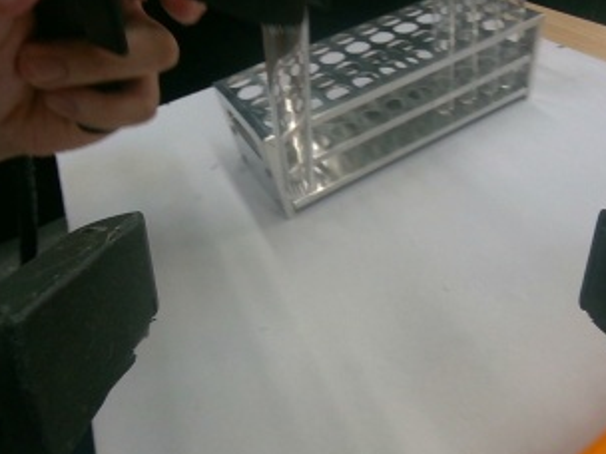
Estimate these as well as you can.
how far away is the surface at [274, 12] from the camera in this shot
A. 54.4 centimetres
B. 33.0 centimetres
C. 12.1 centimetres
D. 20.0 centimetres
C. 12.1 centimetres
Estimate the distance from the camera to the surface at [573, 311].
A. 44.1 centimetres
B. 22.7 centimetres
B. 22.7 centimetres
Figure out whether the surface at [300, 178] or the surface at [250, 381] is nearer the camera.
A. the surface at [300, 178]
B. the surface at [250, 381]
B. the surface at [250, 381]
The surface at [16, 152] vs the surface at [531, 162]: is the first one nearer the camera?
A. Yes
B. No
A. Yes
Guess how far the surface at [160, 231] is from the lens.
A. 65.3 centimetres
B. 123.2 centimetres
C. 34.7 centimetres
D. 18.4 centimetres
C. 34.7 centimetres
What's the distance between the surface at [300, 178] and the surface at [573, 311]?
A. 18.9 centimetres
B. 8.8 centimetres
A. 18.9 centimetres
